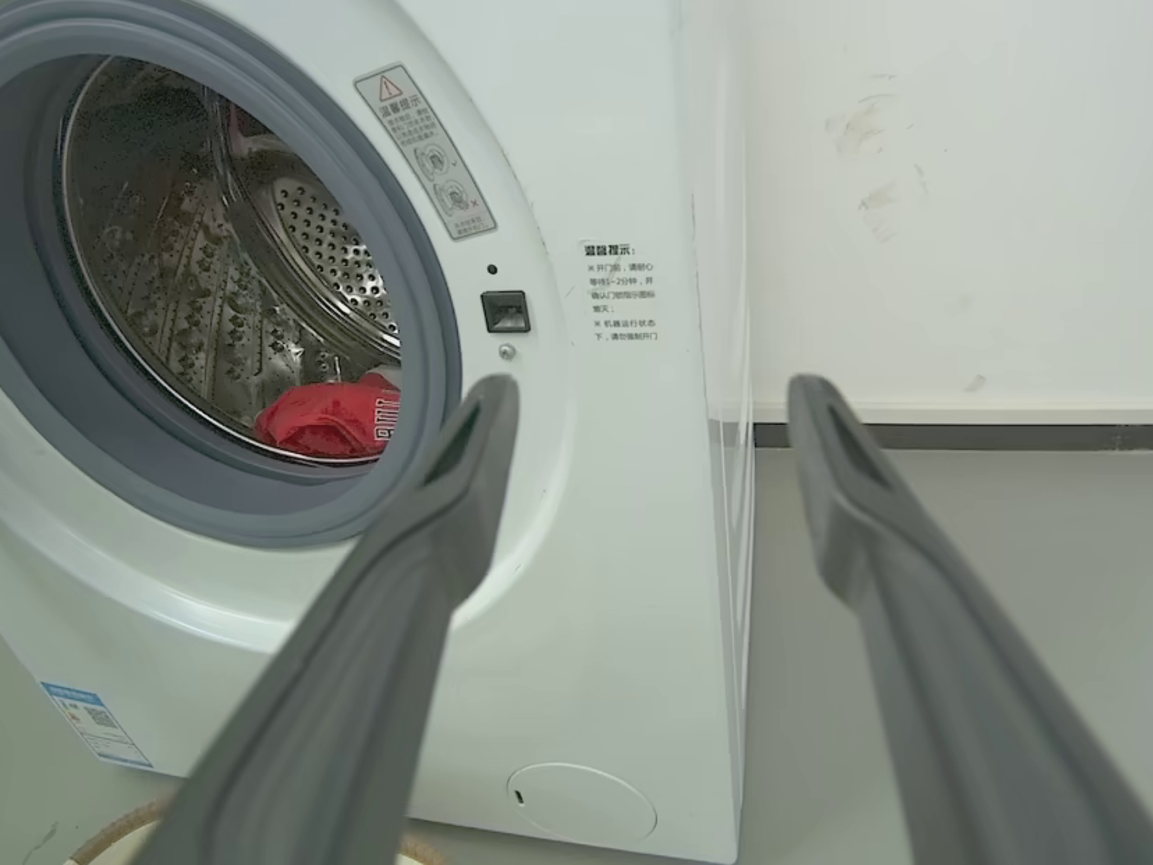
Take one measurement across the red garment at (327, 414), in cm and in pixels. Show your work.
True size ≈ 5.7 cm
Edge pixels: (327, 383), (327, 457)
Size in pixels = 457 - 383 = 74 px
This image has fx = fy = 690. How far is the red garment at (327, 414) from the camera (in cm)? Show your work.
Distance from the camera = focal length · true size / size in pixels = 690 · 5.7 / 74 = 53.1 cm
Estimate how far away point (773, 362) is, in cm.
98.3
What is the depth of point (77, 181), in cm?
47.4
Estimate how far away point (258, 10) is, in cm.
29.5
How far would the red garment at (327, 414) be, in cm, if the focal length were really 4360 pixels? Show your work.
Distance from the camera = focal length · true size / size in pixels = 4360 · 5.7 / 74 = 335.8 cm
